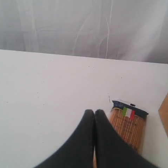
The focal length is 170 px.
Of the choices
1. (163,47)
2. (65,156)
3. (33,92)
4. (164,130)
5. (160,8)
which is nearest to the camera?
(65,156)

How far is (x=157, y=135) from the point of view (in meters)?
0.413

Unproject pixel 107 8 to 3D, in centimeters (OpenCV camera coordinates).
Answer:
(9.7, -30.9, 69.2)

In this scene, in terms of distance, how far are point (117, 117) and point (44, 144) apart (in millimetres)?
174

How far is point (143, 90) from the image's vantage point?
554 mm

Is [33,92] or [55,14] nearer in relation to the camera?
[33,92]

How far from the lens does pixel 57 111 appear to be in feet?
1.497

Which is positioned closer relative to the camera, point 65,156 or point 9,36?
point 65,156

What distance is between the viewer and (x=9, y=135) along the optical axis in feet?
1.277

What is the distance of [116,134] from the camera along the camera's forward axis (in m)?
0.086

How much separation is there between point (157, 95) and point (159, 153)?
209 mm

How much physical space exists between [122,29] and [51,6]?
31.4cm

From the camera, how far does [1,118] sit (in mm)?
427

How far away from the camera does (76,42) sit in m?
0.794

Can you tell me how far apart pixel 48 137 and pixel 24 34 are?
22.06 inches

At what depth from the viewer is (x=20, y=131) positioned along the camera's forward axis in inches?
15.73

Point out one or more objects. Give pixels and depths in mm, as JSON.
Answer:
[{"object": "worktop", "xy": [33, 98], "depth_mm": 492}]

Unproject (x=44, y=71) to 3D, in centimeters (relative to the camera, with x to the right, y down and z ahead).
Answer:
(-13.8, -4.5, 61.5)
